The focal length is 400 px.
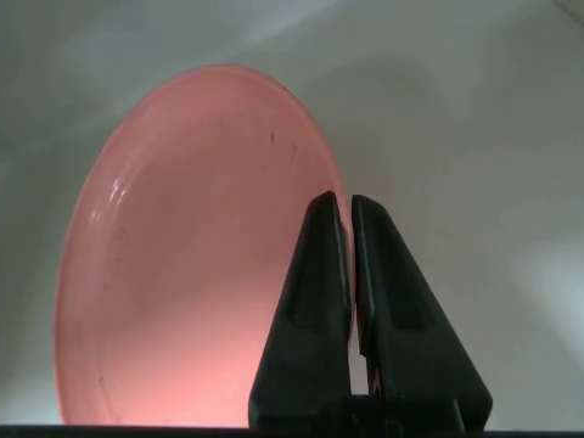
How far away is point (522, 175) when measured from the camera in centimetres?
19.6

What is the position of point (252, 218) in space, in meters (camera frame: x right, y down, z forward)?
(-0.016, 0.000, 0.164)

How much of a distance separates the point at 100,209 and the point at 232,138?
0.09m

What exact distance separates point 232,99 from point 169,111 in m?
0.04

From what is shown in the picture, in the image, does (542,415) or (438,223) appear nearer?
(542,415)

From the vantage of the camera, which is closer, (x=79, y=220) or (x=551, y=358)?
(x=551, y=358)

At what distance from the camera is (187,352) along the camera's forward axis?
0.18 m

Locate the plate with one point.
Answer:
(183, 254)

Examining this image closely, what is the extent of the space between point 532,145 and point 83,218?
0.24 m

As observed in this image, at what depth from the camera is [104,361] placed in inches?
7.61

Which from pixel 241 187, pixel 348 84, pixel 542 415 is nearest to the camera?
pixel 542 415

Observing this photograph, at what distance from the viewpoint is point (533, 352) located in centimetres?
14.1

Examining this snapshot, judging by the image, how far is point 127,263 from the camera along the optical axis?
0.668 feet

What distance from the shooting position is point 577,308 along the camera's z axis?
0.14 meters

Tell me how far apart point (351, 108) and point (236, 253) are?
12.3cm

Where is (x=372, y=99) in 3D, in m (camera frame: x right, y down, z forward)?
(0.049, -0.073, 0.238)

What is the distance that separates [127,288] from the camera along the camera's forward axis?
7.90 inches

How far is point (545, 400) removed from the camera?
0.423 feet
